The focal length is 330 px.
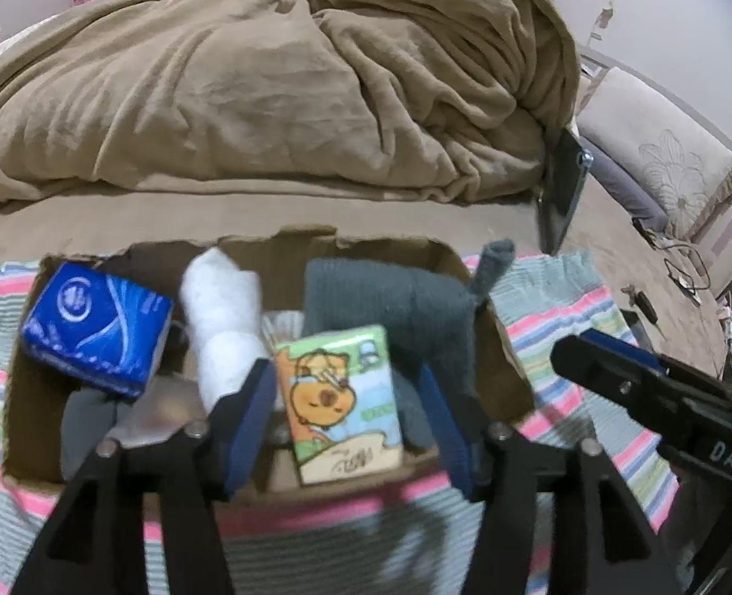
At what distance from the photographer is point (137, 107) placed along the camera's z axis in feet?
0.735

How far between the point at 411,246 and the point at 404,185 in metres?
0.229

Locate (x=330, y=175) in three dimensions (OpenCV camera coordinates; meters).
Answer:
(-0.040, -0.143, 0.360)

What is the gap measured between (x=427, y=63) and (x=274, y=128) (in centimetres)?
20.1

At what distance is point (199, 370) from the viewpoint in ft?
0.396

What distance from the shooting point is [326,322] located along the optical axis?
0.498 ft

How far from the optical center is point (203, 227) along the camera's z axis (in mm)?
284

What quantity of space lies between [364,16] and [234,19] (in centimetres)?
20.1

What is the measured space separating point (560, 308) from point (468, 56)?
0.326 m

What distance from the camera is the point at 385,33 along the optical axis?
0.953 ft

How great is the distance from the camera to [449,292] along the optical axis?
15.5 centimetres

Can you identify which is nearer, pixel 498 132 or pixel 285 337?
pixel 285 337

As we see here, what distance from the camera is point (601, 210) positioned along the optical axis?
2.197 ft

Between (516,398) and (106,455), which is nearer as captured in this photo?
(106,455)

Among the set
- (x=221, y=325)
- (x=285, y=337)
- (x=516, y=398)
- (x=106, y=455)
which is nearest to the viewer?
(x=106, y=455)

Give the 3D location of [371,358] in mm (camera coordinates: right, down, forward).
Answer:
(2, 24, 128)

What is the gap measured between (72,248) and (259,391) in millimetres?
295

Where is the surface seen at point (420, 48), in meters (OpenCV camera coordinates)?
(0.072, -0.298, 0.302)

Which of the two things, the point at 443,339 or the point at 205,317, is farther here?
the point at 443,339

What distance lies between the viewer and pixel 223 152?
0.969 ft

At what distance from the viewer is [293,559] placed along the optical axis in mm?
121

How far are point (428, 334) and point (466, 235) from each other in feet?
0.884

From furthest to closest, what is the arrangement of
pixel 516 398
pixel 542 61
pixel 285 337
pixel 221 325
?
1. pixel 542 61
2. pixel 285 337
3. pixel 516 398
4. pixel 221 325
